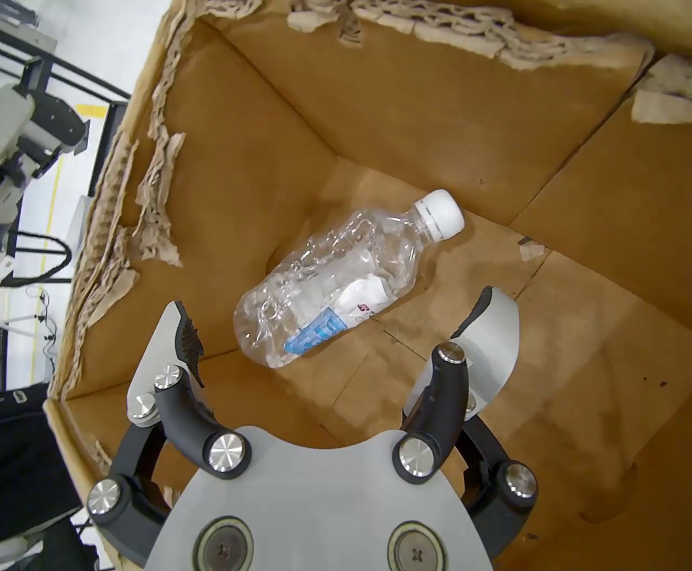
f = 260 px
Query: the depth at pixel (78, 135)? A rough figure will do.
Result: about 268 millimeters
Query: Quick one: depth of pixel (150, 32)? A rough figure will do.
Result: about 1589 millimeters
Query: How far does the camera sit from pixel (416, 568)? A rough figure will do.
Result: about 46 millimeters
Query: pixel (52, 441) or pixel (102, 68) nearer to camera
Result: pixel (52, 441)
